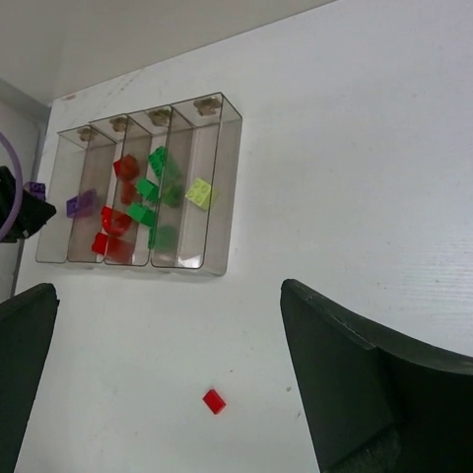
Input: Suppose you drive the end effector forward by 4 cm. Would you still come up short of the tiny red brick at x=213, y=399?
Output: yes
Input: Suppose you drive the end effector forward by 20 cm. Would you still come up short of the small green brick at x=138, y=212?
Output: yes
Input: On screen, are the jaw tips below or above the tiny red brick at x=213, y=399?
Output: above
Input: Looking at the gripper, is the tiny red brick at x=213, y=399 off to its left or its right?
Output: right
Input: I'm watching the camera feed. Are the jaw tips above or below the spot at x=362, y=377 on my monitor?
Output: above
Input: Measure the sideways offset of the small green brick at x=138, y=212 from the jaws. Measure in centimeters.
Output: 5.4 cm to the left
